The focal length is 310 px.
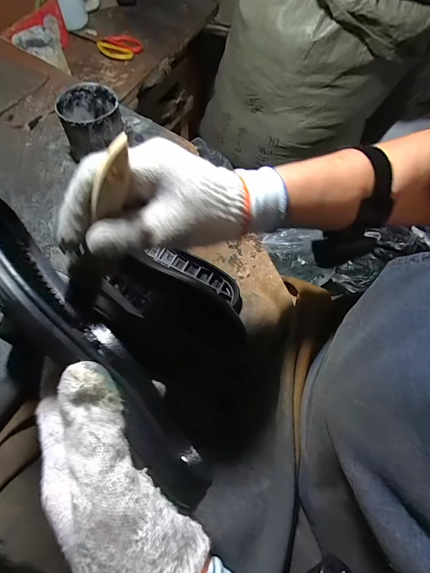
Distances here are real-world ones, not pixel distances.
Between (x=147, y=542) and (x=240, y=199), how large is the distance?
21.8 centimetres

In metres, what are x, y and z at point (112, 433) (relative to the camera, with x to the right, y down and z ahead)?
(-0.053, 0.077, 0.160)

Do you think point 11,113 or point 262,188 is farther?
point 11,113

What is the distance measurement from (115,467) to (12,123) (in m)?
0.669

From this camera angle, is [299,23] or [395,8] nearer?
[395,8]

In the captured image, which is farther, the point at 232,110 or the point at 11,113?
the point at 232,110

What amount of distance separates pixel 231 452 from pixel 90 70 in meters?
0.867

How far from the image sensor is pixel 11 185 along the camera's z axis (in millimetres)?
508

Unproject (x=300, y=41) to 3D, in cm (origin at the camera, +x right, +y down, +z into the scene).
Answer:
(19.3, -55.4, 69.8)

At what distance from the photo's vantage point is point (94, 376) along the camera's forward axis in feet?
0.538

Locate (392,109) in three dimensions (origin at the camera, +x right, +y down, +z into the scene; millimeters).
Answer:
(596, -596, 1041)

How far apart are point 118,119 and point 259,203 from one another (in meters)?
0.344

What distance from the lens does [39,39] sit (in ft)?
2.231

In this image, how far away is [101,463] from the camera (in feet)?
0.488

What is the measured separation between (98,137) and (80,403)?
0.441m

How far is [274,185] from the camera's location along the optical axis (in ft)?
0.843

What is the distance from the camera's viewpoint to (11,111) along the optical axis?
0.587 metres

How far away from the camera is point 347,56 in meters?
0.688

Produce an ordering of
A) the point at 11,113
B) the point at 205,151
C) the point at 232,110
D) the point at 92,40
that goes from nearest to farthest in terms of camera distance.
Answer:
the point at 11,113
the point at 92,40
the point at 232,110
the point at 205,151

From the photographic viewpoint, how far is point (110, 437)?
0.158 m

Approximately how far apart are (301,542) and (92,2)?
1297mm

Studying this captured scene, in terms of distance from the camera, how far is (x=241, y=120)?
0.966m

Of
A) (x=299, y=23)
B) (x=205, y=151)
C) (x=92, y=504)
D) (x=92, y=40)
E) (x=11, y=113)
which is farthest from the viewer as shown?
(x=205, y=151)
